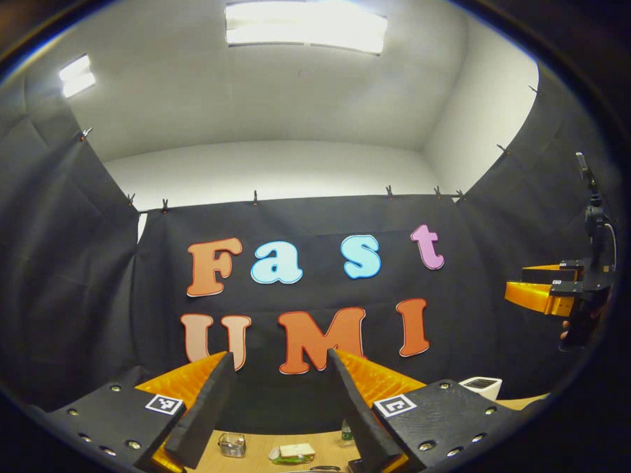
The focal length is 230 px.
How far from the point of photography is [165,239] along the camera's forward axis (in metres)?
0.977

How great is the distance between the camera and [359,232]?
1.103m

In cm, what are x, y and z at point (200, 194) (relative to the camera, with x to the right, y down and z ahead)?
(-110.6, -47.0, 193.2)

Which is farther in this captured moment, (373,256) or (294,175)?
(294,175)

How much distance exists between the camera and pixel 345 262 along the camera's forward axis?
99.0cm

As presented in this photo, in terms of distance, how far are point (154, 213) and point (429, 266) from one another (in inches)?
61.12

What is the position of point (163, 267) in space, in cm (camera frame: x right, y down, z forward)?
(-71.9, 17.2, 88.2)

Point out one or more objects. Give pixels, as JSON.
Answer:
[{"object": "wooden tabletop", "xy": [223, 468]}]

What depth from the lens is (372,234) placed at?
108.7 cm

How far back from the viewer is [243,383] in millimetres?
633

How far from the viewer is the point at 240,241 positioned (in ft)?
3.362

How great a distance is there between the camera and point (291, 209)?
118.8 centimetres

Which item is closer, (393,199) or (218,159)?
(393,199)

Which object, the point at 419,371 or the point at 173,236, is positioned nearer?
the point at 419,371

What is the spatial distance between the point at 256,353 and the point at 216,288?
0.356 meters

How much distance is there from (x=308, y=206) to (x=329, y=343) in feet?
2.610

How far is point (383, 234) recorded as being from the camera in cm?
109.5

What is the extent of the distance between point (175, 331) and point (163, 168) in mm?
2177
